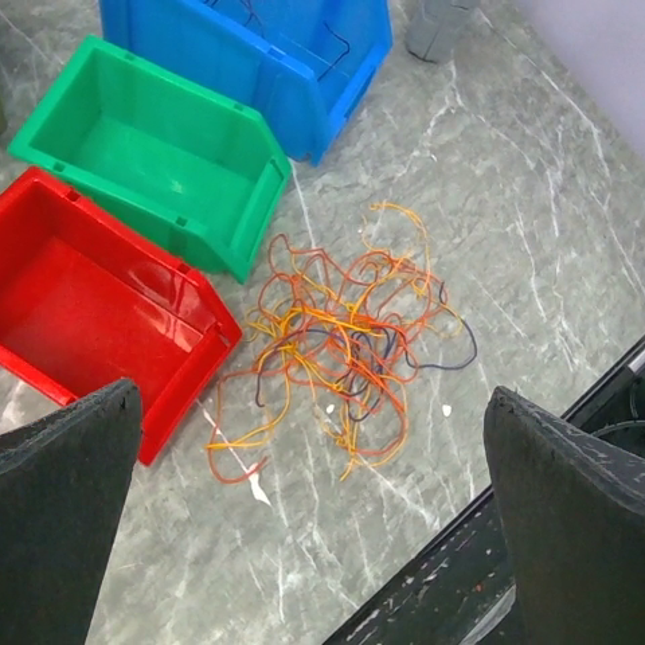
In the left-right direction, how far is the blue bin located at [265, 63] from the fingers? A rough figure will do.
2 inches to the left.
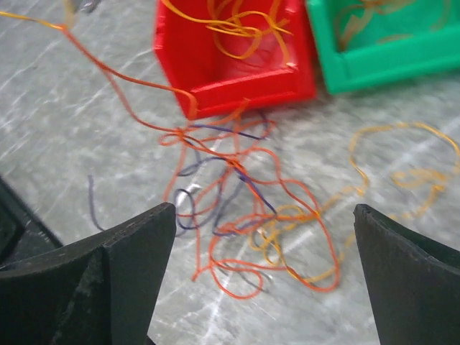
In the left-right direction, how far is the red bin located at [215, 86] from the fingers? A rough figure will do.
2 inches to the left.
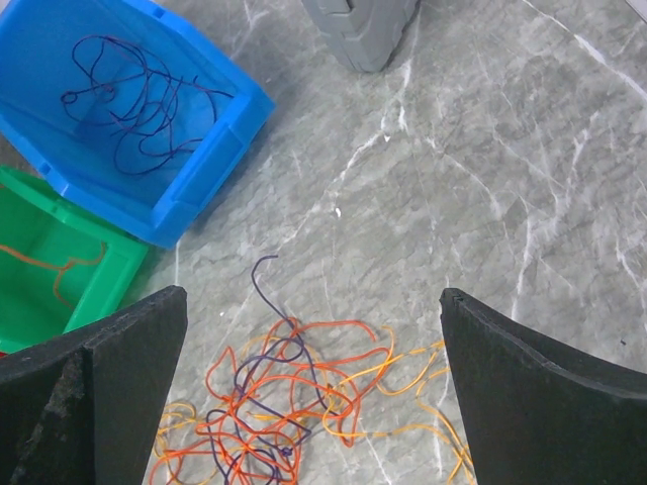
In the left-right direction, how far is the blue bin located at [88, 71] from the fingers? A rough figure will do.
10 inches to the left.
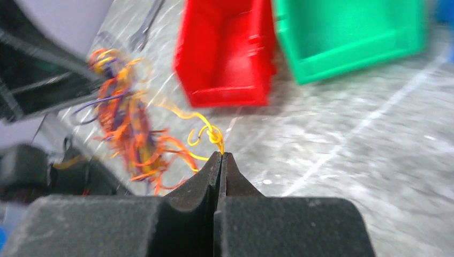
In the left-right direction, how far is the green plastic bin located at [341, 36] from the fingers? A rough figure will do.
6 inches to the right.
